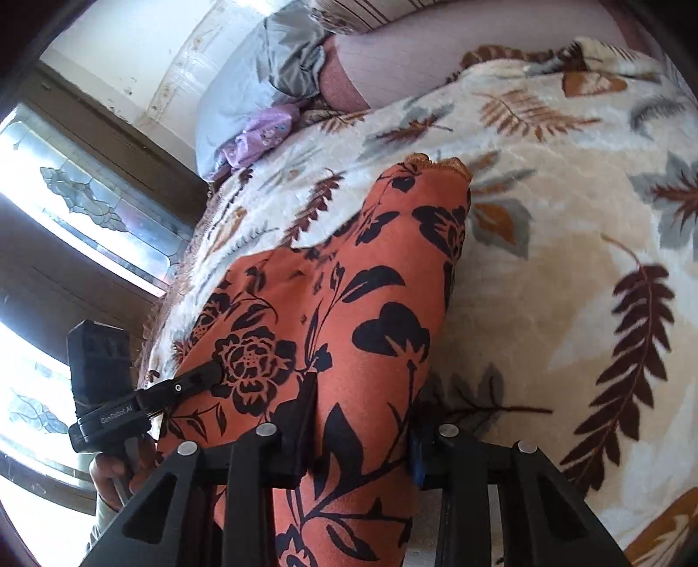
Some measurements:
Question: What's the camera's distance to the spot at pixel (528, 403)?
Answer: 123 millimetres.

Question: Please determine how far apart the spot at pixel (263, 529) and the spot at pixel (293, 281) are.
Answer: 191 millimetres.

Question: The spot at pixel (534, 195) to the spot at pixel (436, 309), how far?
Answer: 169 millimetres.

Question: Give me the range from the camera to the spot at pixel (534, 195).
Answer: 177 millimetres.

Question: Which sits closer to the camera, the spot at pixel (319, 115) or the spot at pixel (263, 529), in this frame?
Answer: The spot at pixel (263, 529).

